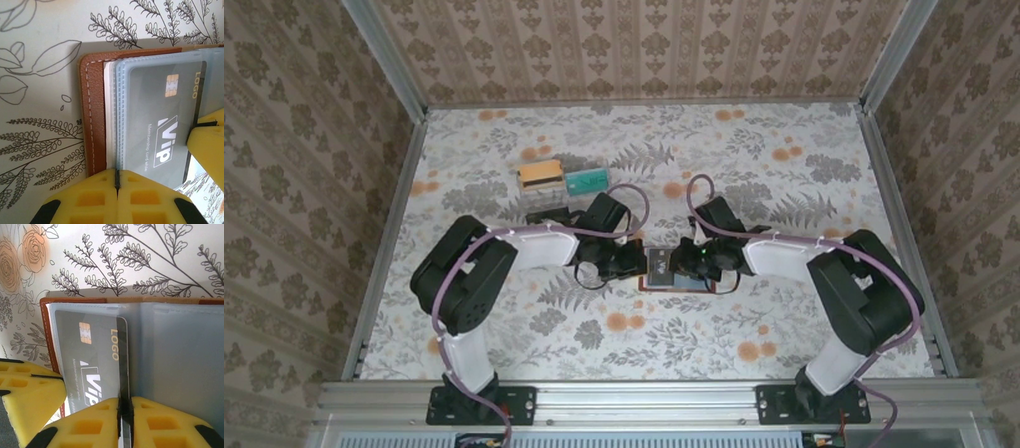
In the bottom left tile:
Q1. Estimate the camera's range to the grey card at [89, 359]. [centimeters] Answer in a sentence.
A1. Along the camera's viewing axis, the grey card at [89, 359] is 10.2 cm out.

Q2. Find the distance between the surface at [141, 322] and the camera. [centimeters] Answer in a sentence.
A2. Measured from the camera, the surface at [141, 322] is 7.8 cm away.

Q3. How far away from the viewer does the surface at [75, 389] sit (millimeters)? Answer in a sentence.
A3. Measured from the camera, the surface at [75, 389] is 120 mm away.

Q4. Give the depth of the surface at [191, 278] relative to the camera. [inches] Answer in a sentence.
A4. The estimated depth of the surface at [191, 278] from the camera is 2.7 in.

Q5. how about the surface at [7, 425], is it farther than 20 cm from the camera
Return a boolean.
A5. false

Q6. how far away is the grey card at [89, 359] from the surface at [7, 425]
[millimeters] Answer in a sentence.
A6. The straight-line distance between the surface at [7, 425] and the grey card at [89, 359] is 56 mm.

